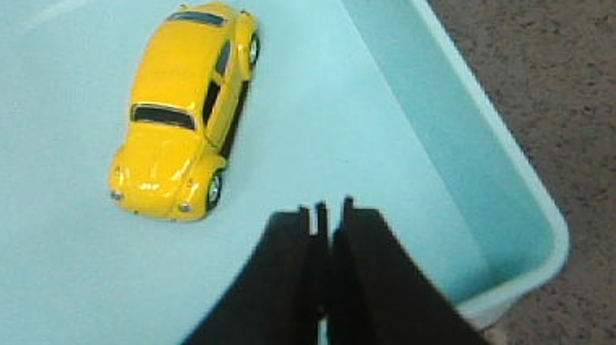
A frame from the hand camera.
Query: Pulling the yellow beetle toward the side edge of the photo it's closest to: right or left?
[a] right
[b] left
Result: [b]
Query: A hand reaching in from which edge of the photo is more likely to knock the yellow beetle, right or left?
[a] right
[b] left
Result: [b]
